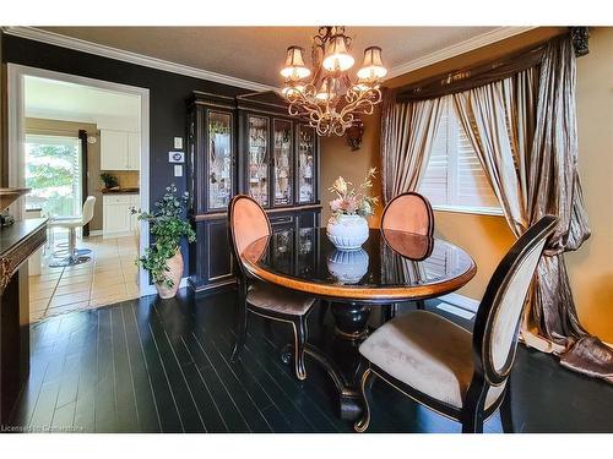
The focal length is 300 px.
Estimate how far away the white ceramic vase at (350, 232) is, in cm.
184.6
